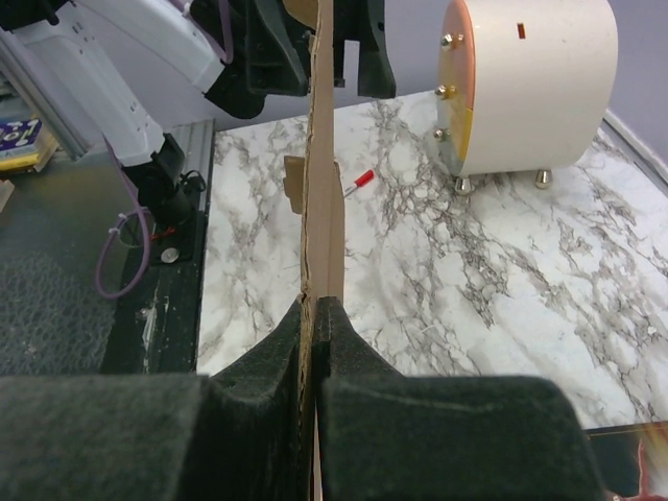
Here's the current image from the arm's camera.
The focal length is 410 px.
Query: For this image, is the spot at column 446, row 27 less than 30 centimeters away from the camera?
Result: No.
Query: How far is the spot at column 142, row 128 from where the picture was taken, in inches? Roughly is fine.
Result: 22 inches or so.
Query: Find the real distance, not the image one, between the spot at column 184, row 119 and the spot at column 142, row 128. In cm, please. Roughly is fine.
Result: I'd say 36 centimeters.
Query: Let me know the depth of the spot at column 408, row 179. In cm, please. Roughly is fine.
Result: 70 centimeters.
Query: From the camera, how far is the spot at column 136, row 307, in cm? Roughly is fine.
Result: About 60 centimeters.
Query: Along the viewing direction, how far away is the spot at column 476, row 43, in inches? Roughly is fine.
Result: Around 19 inches.
